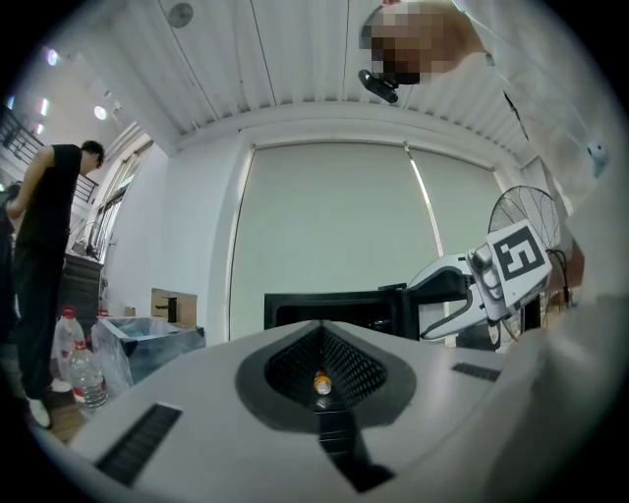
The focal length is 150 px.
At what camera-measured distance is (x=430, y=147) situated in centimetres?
133.6

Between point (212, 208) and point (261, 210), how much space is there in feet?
1.280

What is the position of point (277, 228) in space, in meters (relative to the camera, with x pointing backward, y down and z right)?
(-1.131, -0.169, -0.301)

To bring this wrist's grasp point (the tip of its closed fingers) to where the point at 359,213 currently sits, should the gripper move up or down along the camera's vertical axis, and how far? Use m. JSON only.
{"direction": "up", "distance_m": 0.342}

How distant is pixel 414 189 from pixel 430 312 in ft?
4.313

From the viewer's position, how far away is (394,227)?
1.099 meters

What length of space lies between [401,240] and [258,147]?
1701mm

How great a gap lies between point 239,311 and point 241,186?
108.6 centimetres

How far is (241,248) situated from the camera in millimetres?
1104

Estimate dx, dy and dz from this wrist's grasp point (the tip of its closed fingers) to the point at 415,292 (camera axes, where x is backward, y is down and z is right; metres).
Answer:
(-0.208, 0.051, 0.235)

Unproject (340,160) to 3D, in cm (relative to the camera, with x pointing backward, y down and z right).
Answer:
(-129.2, -86.0, 23.3)

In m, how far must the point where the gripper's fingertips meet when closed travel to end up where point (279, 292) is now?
0.969

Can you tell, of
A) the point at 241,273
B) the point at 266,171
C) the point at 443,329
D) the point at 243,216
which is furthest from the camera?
the point at 266,171

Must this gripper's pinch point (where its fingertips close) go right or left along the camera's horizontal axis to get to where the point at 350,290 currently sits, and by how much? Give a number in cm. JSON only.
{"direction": "right", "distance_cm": 22.8}

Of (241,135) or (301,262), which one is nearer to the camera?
(301,262)

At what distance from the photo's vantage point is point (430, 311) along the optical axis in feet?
1.000

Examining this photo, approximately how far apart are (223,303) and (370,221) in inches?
49.87

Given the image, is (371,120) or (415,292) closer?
(415,292)

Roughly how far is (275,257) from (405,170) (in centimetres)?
147.9

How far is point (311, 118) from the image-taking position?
122.4cm

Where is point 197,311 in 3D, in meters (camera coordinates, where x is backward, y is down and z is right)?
(-0.773, 0.405, -0.777)

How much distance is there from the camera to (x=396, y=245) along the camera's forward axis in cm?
106.3

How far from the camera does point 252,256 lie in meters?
1.082

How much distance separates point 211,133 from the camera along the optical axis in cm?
121.9

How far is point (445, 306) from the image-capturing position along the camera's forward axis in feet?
0.952

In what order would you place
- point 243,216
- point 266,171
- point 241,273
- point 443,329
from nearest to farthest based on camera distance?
point 443,329, point 241,273, point 243,216, point 266,171
